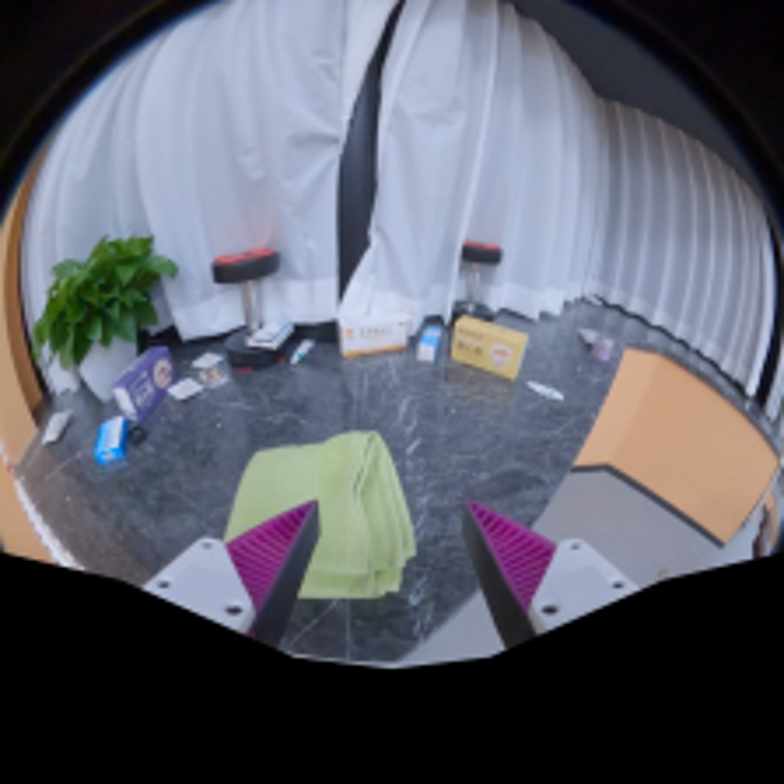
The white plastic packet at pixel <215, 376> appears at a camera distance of 63.6 cm.
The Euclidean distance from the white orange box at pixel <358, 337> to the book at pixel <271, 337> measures 20.8 cm.
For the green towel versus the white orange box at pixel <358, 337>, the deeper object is the white orange box.
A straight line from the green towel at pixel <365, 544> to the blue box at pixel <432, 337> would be 56.2 cm long.
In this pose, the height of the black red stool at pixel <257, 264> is 25.8 cm.
